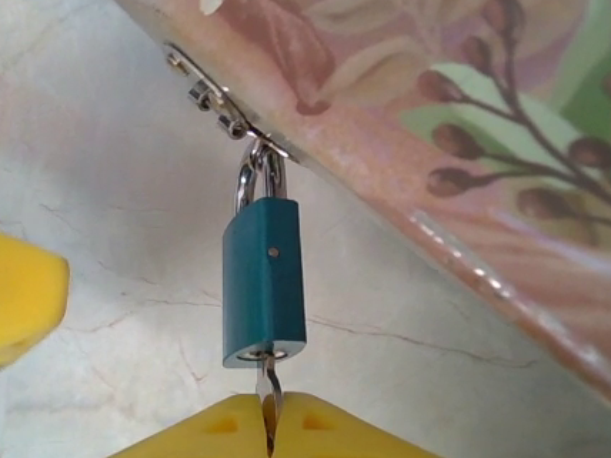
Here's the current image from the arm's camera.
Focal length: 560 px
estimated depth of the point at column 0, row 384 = 23 cm.
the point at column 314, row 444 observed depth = 7 cm.
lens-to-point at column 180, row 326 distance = 18 cm.
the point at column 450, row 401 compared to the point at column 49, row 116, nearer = The point at column 450, row 401.
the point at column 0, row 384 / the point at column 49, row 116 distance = 13 cm.
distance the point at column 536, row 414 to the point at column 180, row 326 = 11 cm.
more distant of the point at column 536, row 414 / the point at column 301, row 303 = The point at column 536, row 414.
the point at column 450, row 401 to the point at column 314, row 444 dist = 6 cm.
